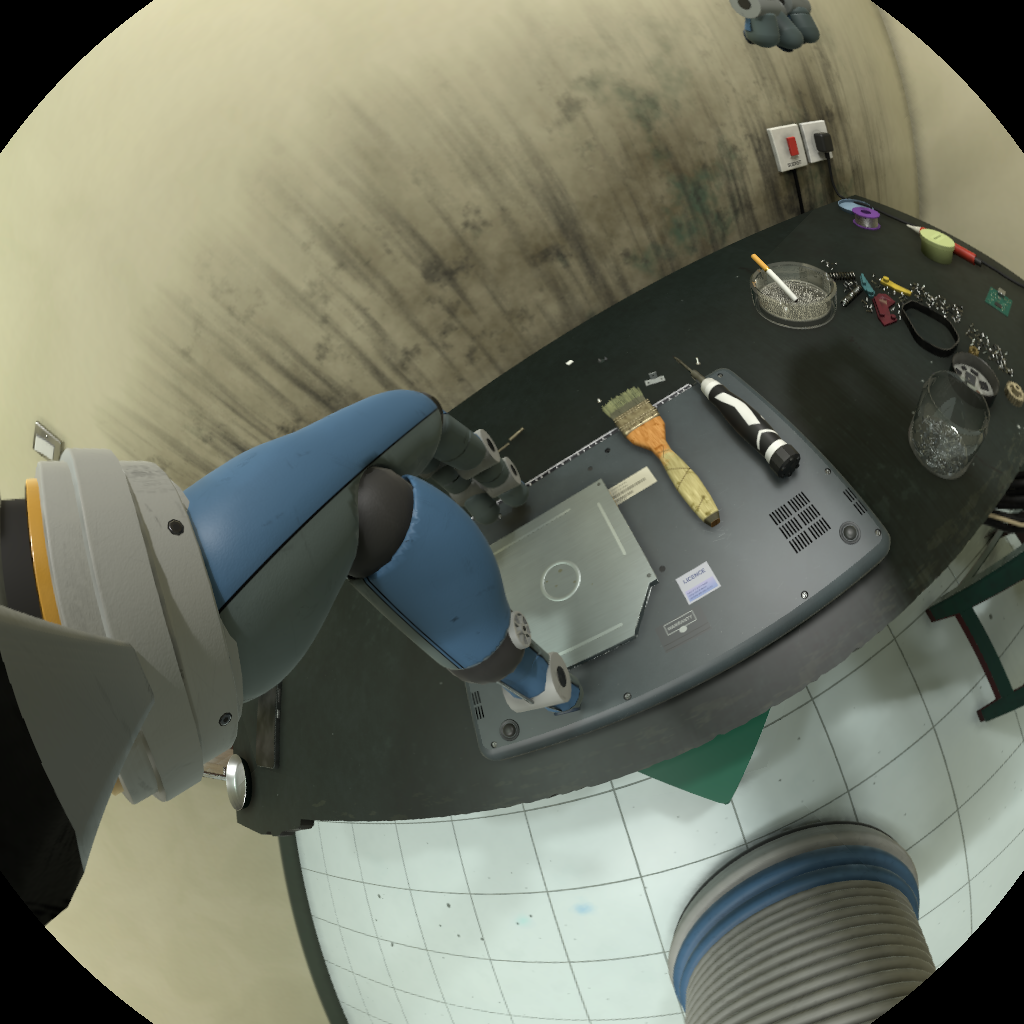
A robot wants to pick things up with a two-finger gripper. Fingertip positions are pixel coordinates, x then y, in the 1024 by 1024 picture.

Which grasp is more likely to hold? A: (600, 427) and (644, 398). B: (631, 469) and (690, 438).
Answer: B

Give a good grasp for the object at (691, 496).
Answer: [[639, 465], [684, 440]]

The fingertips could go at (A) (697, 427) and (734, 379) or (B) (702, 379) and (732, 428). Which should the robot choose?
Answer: A

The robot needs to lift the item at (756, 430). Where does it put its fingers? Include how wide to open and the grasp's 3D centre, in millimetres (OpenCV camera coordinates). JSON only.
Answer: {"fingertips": [[726, 452], [776, 418]], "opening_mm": 55, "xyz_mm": [187, -60, 247]}

